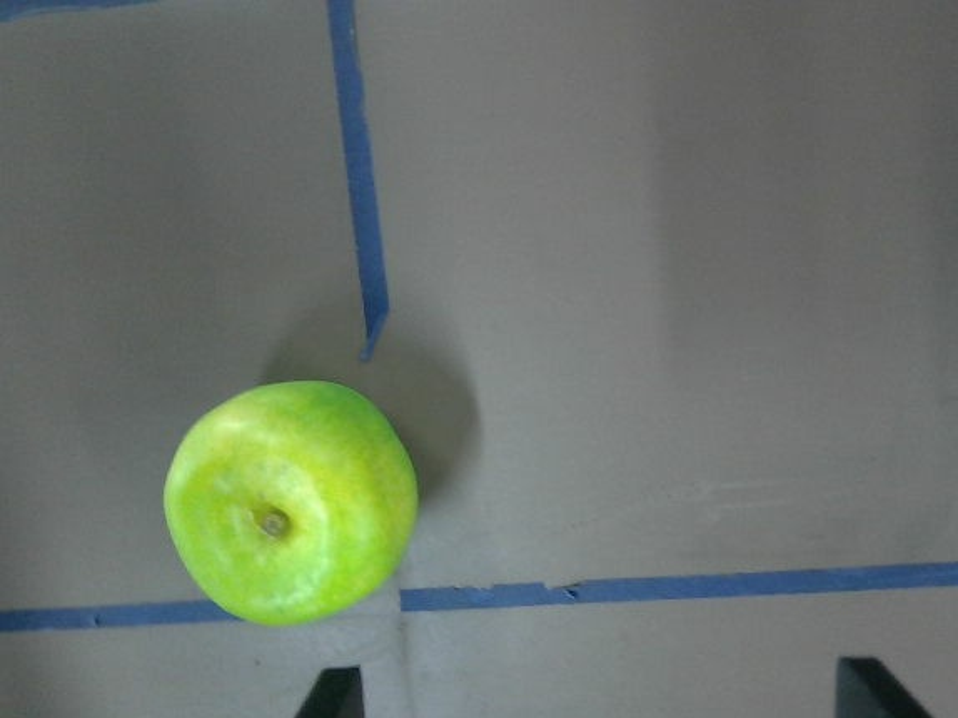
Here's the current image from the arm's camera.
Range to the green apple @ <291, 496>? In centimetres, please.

Approx. 24.2 cm.

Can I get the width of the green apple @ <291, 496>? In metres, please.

Approx. 0.079 m.

